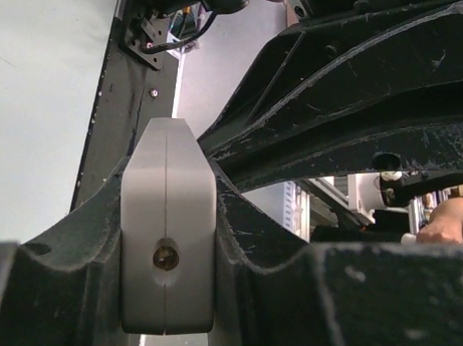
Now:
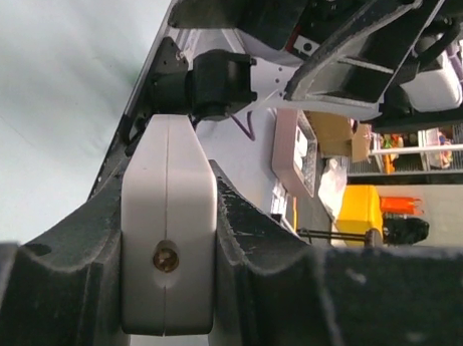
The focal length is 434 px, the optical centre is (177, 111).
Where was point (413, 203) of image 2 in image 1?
hidden
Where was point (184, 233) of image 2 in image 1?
moved
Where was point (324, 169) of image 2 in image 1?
hidden
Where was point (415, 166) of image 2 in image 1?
hidden
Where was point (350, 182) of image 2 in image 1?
hidden
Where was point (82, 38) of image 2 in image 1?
out of view
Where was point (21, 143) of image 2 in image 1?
out of view
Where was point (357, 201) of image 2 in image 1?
hidden
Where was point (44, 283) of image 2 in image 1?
on the gripper
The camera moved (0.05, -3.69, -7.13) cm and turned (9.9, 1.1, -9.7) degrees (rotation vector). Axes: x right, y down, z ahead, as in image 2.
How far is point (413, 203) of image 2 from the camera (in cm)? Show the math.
In image 1: hidden, so can't triangulate
Depth ≈ 402.0 cm
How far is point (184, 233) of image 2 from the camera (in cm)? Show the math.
In image 1: it moved, so can't triangulate
Depth ≈ 8.5 cm
